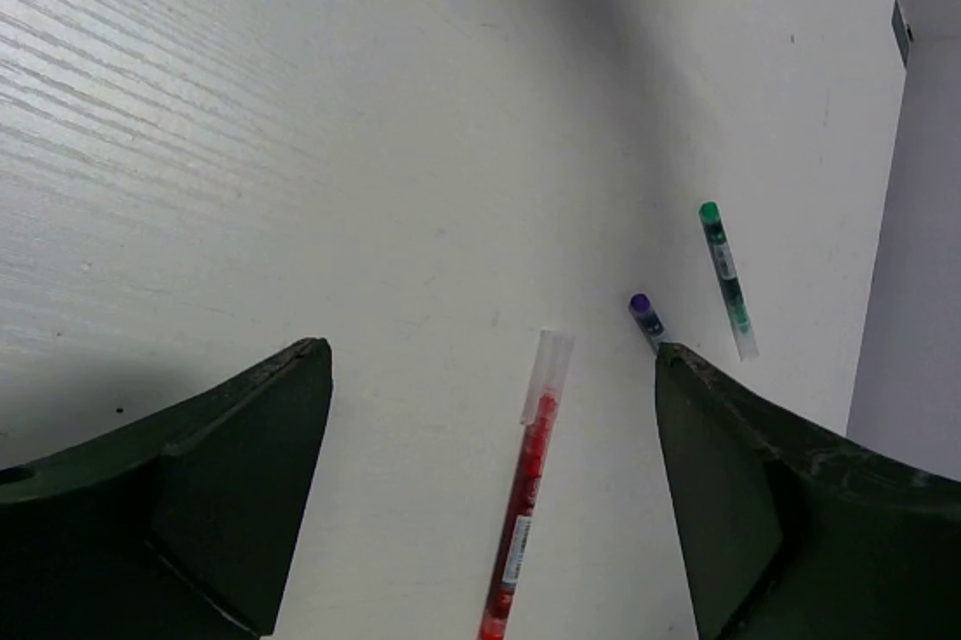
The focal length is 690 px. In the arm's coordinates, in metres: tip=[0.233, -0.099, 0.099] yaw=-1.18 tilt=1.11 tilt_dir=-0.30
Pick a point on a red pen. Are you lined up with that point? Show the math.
Red pen: pixel (555, 346)
Spot straight below the gripper: (260, 312)
Gap right in the picture ≈ 0.147 m
Gap up in the picture ≈ -0.036 m
Picture right, in the arm's axes = (cos(yaw), sin(yaw)) = (cos(-1.18), sin(-1.18)) = (0.381, -0.925)
Picture up, in the arm's axes = (-sin(yaw), cos(yaw)) = (0.925, 0.381)
Move = gap right · picture right + gap up · picture up = 0.147 · (0.381, -0.925) + (-0.036) · (0.925, 0.381) = (0.023, -0.150) m
New position = tip + move = (0.233, -0.099) + (0.023, -0.150) = (0.256, -0.249) m
Distance to move = √(0.023² + (-0.150)²) = 0.152 m
Lined up (within 0.02 m)? 0.152 ≥ 0.02, so no
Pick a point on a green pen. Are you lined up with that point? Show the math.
Green pen: pixel (709, 213)
Spot straight below the gripper: (260, 312)
Gap right in the picture ≈ 0.300 m
Gap up in the picture ≈ 0.024 m
Picture right, in the arm's axes = (cos(yaw), sin(yaw)) = (cos(-1.18), sin(-1.18)) = (0.381, -0.925)
Picture up, in the arm's axes = (-sin(yaw), cos(yaw)) = (0.925, 0.381)
Move = gap right · picture right + gap up · picture up = 0.300 · (0.381, -0.925) + 0.024 · (0.925, 0.381) = (0.137, -0.268) m
New position = tip + move = (0.233, -0.099) + (0.137, -0.268) = (0.370, -0.367) m
Distance to move = √(0.137² + (-0.268)²) = 0.301 m
Lined up (within 0.02 m)? 0.301 ≥ 0.02, so no
